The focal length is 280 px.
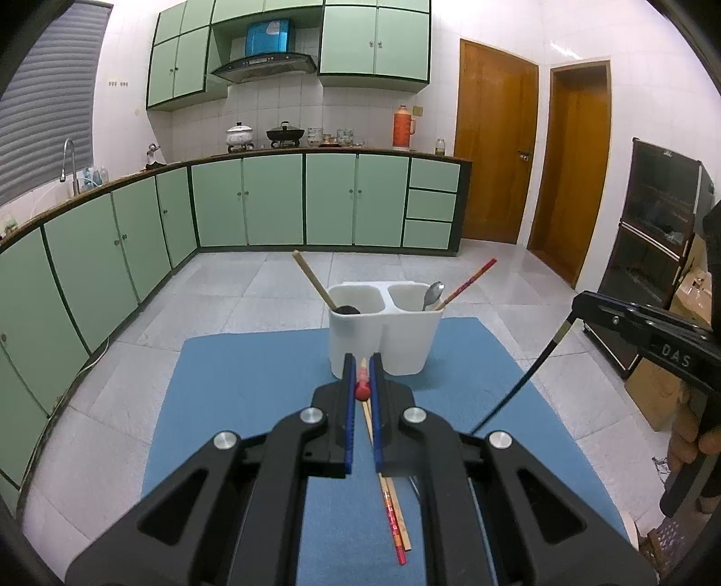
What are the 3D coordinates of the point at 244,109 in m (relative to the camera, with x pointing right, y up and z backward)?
(-1.072, 1.701, -1.937)

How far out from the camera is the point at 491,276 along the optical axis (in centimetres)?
192.1

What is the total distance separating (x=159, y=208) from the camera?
4.680ft

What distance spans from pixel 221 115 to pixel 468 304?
2.638 m

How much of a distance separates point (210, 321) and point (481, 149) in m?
2.631

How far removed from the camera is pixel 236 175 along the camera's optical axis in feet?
5.827

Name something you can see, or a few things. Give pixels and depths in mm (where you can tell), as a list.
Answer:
- white two-compartment utensil holder [382, 331]: 346 mm
- red-ended chopstick [469, 282]
- wooden-handled utensil [313, 281]: 294 mm
- black chopstick [517, 388]
- blue mat [253, 396]: 351 mm
- metal spoon [433, 294]: 379 mm

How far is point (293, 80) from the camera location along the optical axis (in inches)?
72.48

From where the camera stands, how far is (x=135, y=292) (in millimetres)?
1239

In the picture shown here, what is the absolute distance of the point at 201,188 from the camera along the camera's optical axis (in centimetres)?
179.6

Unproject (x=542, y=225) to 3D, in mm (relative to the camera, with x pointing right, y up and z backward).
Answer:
(1902, 743, -2412)

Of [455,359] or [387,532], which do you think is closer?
[387,532]

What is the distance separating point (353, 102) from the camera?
198.2 cm

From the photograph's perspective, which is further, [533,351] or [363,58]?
[363,58]

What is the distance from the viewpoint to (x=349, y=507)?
0.229 metres

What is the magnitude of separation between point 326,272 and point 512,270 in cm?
151.3

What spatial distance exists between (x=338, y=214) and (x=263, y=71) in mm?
1431
